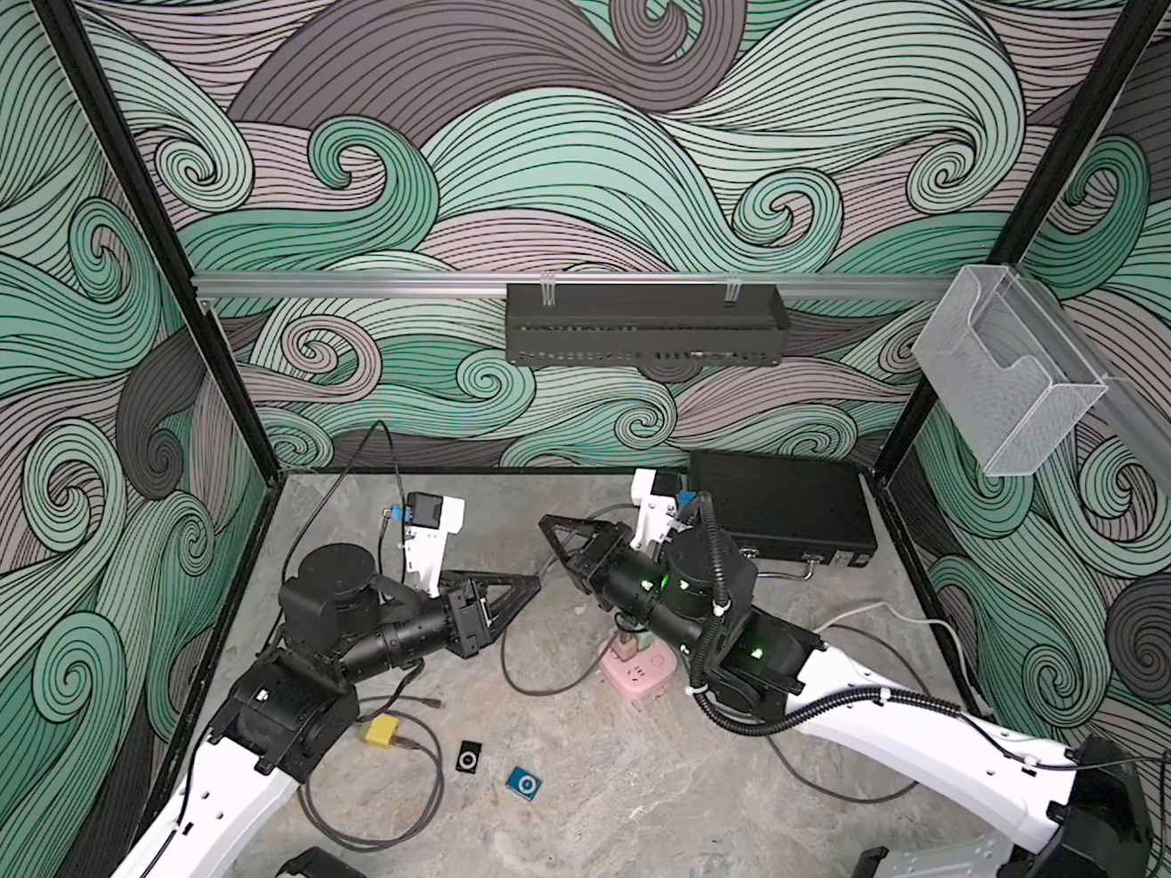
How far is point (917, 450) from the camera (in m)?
1.18
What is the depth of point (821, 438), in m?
1.24
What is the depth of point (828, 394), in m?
1.16
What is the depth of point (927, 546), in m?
1.16
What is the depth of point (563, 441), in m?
1.22
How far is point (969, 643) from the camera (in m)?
1.03
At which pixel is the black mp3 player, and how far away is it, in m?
(468, 758), 0.873 m
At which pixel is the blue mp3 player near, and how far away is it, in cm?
(523, 782), 85.2 cm
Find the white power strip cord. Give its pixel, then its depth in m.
(972, 689), 0.982 m
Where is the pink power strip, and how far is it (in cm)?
(640, 677), 93.1 cm
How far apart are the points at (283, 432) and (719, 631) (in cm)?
97.6
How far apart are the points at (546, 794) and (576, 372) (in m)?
0.67
